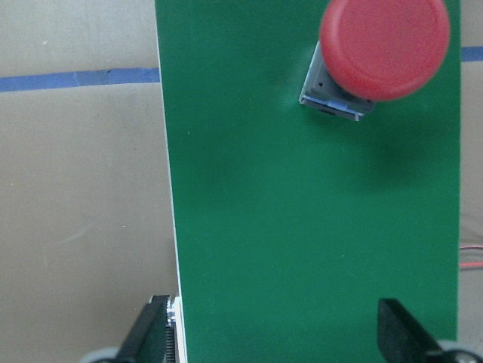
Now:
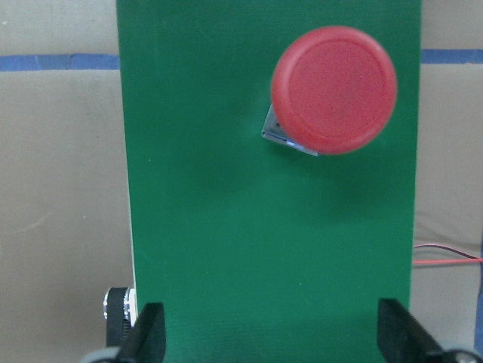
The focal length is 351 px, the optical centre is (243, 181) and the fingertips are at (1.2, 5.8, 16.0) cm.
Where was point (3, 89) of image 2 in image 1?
[44, 106]
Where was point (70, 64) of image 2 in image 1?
[107, 79]
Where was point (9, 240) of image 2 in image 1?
[54, 250]
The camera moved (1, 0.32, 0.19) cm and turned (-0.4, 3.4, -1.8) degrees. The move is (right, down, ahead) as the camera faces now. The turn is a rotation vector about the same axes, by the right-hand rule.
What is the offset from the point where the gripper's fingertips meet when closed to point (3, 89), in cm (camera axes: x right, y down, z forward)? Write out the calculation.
Same point in image 1: (44, 106)
Lens distortion: small, but there's too little parallax to triangulate reliably
Depth by eye ≈ 23.8 cm
Right of the camera = (x - centre x) · depth / focal length = (3 - 243) · 23.8 / 351 = -16.3 cm
Down from the camera = (y - centre y) · depth / focal length = (89 - 181) · 23.8 / 351 = -6.2 cm
Offset = (right, down, depth) - fingertips = (-16.3, -6.2, 23.8) - (1.2, 5.8, 16.0) = (-17.5, -12.0, 7.8) cm
Is that point where the fingertips would close? no
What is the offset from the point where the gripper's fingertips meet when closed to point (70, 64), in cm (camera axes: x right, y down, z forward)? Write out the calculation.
Same point in image 1: (107, 79)
Lens distortion: small
Without the rotation = (107, 79) rotated by (0.4, -3.4, 1.8) degrees = (86, 69)
Parallax in x = 86 - 70 = 16 px
Pixels from centre = 86 - 243 = -157 px
Depth = (focal length · move right - pixels from centre · move ahead) / parallax = (351 · 1 - (-157) · 0.19) / 16 = (351 - (-29.83)) / 16 = 380.83 / 16 = 23.8 cm
Right of the camera = (x - centre x) · depth / focal length = (70 - 243) · 23.8 / 351 = -11.7 cm
Down from the camera = (y - centre y) · depth / focal length = (64 - 181) · 23.8 / 351 = -7.9 cm
Offset = (right, down, depth) - fingertips = (-11.7, -7.9, 23.8) - (1.2, 5.8, 16.0) = (-12.9, -13.7, 7.8) cm
Is that point where the fingertips would close? no
